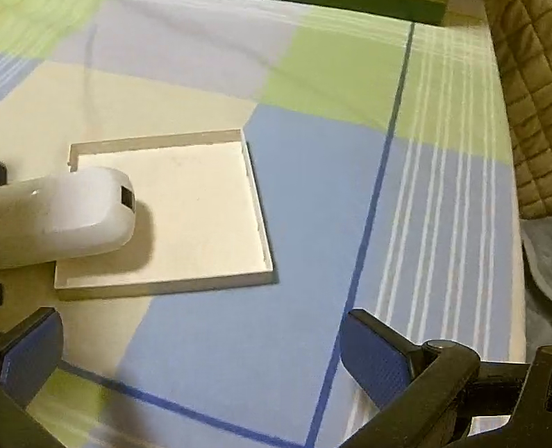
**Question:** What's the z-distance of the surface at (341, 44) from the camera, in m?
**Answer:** 0.330 metres.

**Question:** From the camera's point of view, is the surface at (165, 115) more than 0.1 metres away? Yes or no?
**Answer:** Yes.

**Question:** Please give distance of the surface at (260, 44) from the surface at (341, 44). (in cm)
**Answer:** 5.5 centimetres.

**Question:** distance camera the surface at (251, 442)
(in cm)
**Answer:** 17.2 centimetres.

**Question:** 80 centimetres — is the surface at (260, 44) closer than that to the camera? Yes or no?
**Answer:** Yes.

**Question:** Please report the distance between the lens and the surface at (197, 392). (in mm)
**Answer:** 182 millimetres.

